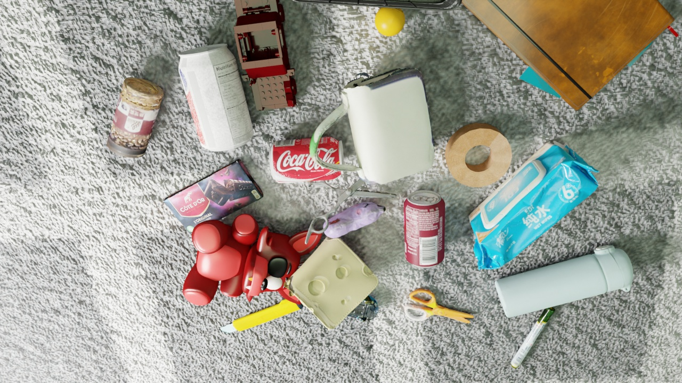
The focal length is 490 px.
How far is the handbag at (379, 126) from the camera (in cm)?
68.4
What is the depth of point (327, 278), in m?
0.745
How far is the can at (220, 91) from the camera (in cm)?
68.7
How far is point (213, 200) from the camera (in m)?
0.782
